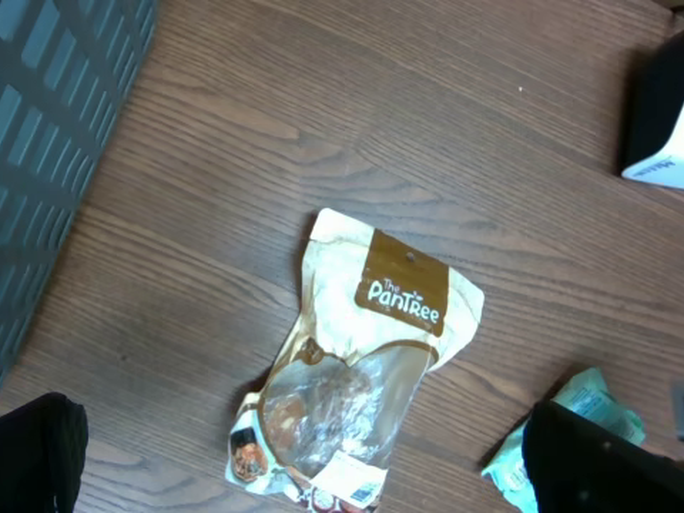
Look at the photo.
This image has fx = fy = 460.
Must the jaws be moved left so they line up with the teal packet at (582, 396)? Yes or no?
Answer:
no
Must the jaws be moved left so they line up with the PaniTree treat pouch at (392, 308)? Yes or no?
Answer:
no
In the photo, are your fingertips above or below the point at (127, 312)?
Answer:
below
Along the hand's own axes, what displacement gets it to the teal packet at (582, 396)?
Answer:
right by 22.8 cm / down by 19.4 cm / forward by 21.6 cm
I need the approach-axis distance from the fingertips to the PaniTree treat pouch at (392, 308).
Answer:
about 21.0 cm
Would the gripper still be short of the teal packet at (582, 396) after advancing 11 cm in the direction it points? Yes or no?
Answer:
yes
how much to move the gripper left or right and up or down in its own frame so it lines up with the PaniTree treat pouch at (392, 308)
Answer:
right by 6.5 cm / down by 10.5 cm
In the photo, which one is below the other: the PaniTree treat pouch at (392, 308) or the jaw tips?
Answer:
the jaw tips
